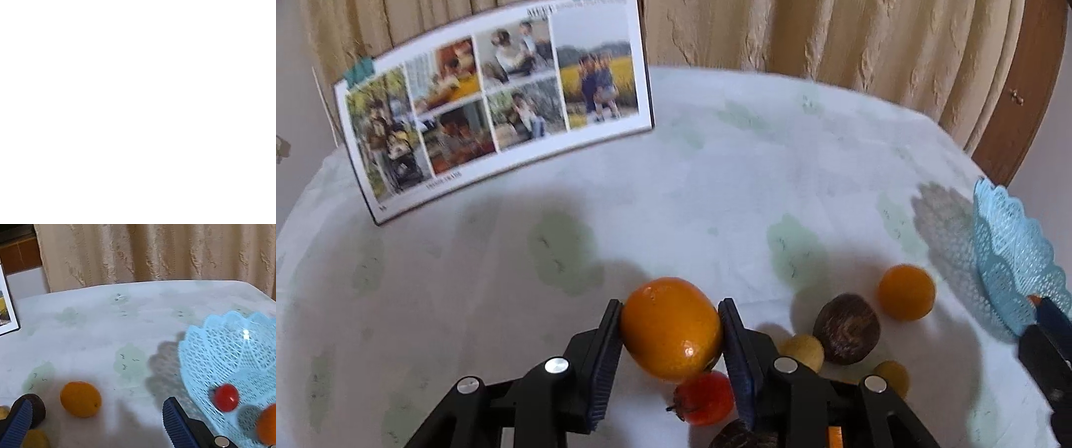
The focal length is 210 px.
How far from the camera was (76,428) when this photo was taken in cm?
18.6

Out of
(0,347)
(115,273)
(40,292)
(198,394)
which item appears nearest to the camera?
(198,394)

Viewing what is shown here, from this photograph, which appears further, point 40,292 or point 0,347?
point 40,292

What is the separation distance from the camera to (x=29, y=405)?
9.9cm

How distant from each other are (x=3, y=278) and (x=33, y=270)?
383mm

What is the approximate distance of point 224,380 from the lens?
233 millimetres

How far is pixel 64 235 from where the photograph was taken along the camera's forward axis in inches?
23.34

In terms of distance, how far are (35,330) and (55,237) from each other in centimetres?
38.6

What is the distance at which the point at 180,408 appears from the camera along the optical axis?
10.2cm

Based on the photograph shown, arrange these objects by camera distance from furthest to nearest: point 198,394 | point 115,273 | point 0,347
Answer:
point 115,273 > point 0,347 > point 198,394

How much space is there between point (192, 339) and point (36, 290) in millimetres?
688

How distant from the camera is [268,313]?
0.382 m

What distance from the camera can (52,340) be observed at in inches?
12.90

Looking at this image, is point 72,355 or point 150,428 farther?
point 72,355

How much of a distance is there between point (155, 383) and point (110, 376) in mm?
56

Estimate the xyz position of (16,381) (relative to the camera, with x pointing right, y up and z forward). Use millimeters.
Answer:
(-165, -62, 244)

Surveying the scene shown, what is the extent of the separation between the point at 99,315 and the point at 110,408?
0.219 meters

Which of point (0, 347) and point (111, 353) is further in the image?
point (0, 347)

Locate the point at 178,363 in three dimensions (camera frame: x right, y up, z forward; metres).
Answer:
(0.054, -0.035, 0.268)

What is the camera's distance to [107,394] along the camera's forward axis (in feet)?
0.746

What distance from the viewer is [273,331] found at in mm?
250

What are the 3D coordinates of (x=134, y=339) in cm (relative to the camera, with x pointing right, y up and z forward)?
(-0.6, -0.5, 31.9)
